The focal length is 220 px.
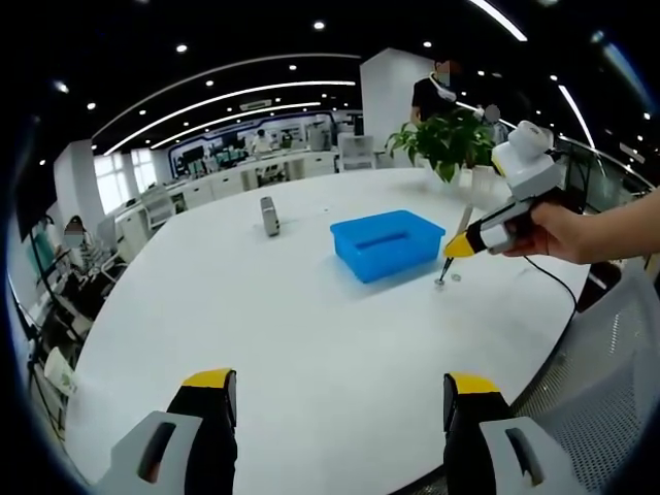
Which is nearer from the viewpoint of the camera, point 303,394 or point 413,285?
point 303,394

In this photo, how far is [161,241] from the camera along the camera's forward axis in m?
0.571

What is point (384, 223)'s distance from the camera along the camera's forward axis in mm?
413

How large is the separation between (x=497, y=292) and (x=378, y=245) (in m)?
0.230

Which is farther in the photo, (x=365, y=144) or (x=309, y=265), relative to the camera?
(x=365, y=144)

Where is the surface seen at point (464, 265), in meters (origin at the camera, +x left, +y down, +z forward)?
(-0.216, -0.004, 0.340)

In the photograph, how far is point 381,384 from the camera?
18.9 centimetres

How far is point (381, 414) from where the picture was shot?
163 mm

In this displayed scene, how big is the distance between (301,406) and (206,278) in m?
0.309

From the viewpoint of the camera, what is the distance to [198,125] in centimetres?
365.6

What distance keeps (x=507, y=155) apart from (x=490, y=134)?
61.6 centimetres

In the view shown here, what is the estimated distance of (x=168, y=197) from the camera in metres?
1.940

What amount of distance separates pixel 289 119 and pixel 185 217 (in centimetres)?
498.0

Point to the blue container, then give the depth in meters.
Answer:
(398,260), 0.321 meters

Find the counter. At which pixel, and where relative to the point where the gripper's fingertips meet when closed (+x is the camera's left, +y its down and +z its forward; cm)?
(300,319), offset (5.6, 0.7, 15.5)

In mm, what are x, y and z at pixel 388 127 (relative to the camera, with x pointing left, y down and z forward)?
(-692, -2090, 2696)

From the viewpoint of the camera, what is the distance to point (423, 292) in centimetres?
29.4

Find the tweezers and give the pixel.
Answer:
(446, 268)

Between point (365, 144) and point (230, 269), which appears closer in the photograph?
point (230, 269)

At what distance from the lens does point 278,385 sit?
19.3 centimetres
